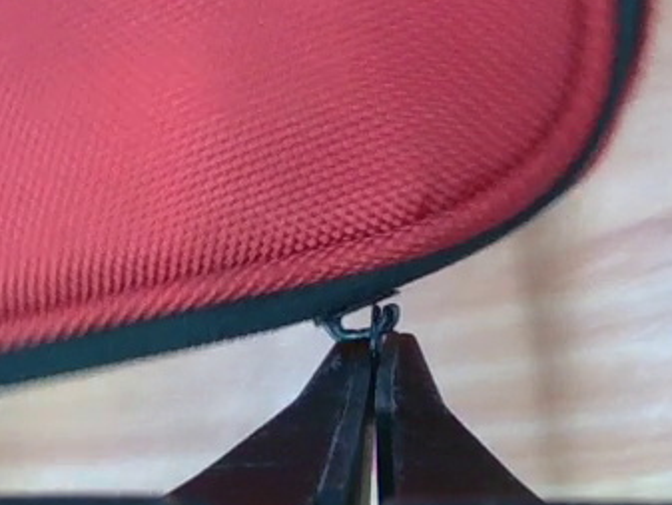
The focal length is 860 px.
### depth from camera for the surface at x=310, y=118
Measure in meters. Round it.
0.11 m

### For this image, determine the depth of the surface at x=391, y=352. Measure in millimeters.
133 mm

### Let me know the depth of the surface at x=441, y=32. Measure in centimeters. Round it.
11 cm

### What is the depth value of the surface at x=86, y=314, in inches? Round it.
5 in

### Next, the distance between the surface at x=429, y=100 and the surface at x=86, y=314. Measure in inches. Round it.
2 in

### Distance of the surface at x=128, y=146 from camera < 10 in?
yes

